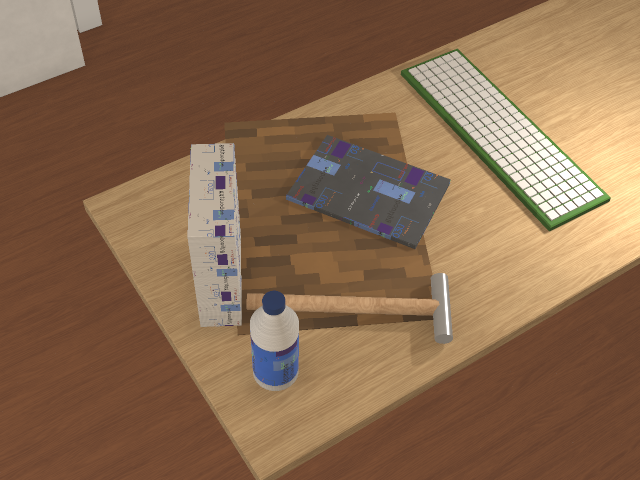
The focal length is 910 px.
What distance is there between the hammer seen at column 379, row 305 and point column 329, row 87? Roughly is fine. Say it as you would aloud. one hundred forty-nine centimetres
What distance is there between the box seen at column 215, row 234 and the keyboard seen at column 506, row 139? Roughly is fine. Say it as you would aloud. sixty-four centimetres
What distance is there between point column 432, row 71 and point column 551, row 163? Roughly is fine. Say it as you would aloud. thirty centimetres
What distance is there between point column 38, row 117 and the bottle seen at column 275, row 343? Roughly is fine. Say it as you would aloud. one hundred seventy centimetres
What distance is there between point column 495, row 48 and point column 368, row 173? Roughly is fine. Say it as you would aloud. forty-three centimetres
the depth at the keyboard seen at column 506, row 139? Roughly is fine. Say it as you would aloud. one hundred fifty-nine centimetres
